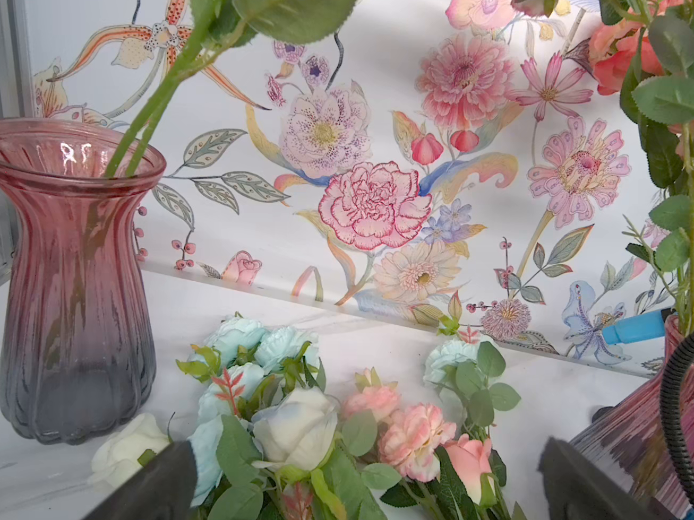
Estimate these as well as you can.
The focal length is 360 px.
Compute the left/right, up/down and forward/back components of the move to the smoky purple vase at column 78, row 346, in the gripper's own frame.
left by 210 mm, then down by 80 mm, then forward by 142 mm
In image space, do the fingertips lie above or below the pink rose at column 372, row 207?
below
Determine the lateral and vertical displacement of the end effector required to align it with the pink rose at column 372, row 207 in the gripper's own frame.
right by 4 mm, then down by 81 mm
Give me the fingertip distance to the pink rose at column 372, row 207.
approximately 438 mm
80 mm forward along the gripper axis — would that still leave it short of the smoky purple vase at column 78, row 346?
yes
